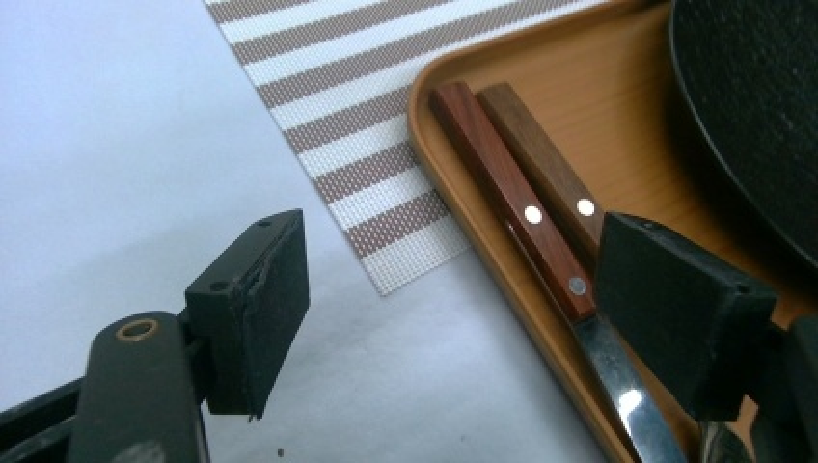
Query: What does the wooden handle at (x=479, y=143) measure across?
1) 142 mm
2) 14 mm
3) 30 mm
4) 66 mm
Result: 2)
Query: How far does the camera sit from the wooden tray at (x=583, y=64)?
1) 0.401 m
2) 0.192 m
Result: 2)
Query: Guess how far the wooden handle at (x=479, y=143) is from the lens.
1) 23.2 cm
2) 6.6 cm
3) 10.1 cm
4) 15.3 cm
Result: 4)
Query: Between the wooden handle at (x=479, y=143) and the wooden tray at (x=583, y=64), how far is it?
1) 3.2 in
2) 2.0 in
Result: 1)
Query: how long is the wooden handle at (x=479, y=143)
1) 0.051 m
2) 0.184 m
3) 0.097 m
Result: 3)
